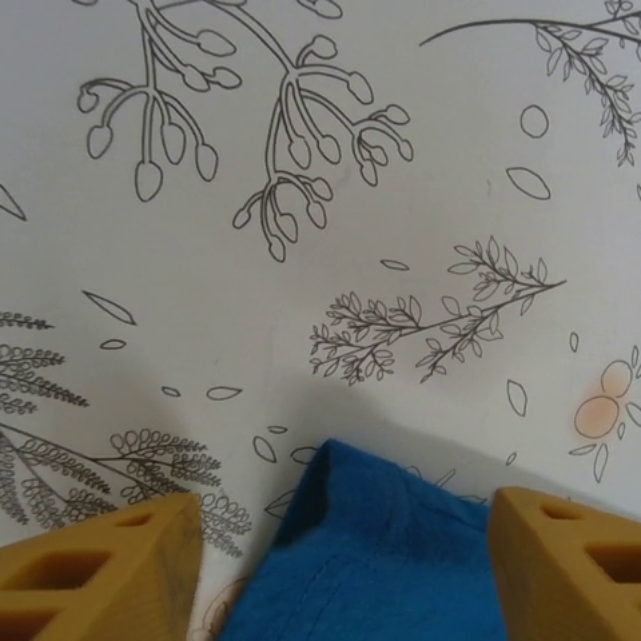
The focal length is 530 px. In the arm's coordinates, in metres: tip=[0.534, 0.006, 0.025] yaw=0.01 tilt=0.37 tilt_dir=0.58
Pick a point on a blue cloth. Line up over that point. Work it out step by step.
Blue cloth: at (377, 557)
Spot straight below the gripper: (329, 488)
Error right in the picture ~ 0.011 m
Error up in the picture ~ -0.018 m
Picture right, in the arm's axes = (cos(yaw), sin(yaw)) = (cos(0.01), sin(0.01)) = (1.000, 0.010)
Picture up, in the arm's axes = (-sin(yaw), cos(yaw)) = (-0.010, 1.000)
Move = error right * picture right + error up * picture up = 0.011 * (1.000, 0.010) + (-0.018) * (-0.010, 1.000) = (0.011, -0.018) m
New position = tip + move = (0.534, 0.006) + (0.011, -0.018) = (0.545, -0.012) m
Length of the move = sqrt(0.011**2 + (-0.018)**2) = 0.021 m
Lined up before the move (within 0.02 m)? 0.021 >= 0.02, so no
